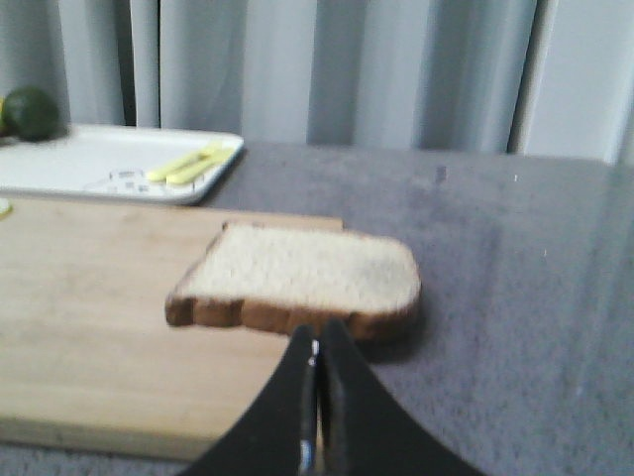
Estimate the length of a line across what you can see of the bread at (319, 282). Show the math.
True span ≈ 13.5 cm
Edges: (187, 272), (420, 290)
Span in the image = √((420 − 187)² + (290 − 272)²) = 234 px
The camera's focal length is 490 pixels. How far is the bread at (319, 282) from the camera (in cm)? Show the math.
Depth = focal length × true span / span in the image = 490 × 13.5 / 234 = 28.3 cm
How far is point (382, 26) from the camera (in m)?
0.692
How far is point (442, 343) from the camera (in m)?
0.287
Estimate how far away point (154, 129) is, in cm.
73.4
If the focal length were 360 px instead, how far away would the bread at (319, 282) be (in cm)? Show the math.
Depth = focal length × true span / span in the image = 360 × 13.5 / 234 = 20.8 cm
